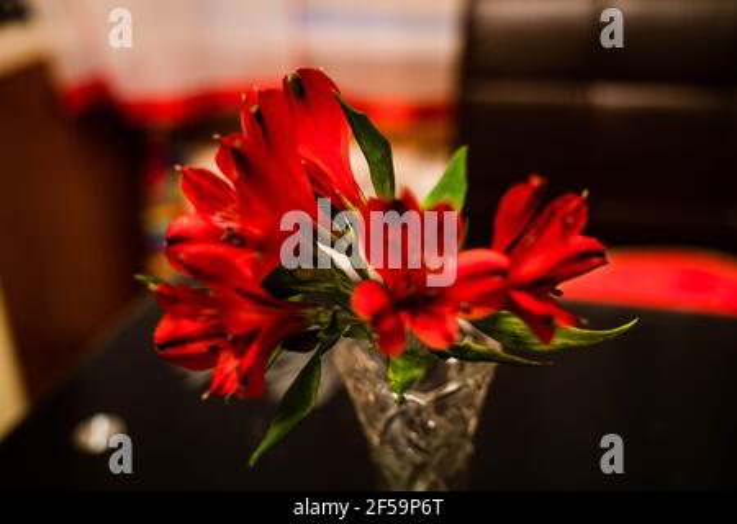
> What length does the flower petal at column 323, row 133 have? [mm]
Approximately 58 mm.
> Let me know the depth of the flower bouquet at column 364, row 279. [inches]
Approximately 20.8 in.
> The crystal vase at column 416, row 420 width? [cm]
Approximately 6.3 cm.
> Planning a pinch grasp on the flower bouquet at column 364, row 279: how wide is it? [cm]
Approximately 17.3 cm.
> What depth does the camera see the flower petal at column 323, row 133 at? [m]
Approximately 0.524 m.
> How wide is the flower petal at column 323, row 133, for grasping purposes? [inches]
Approximately 0.8 in.
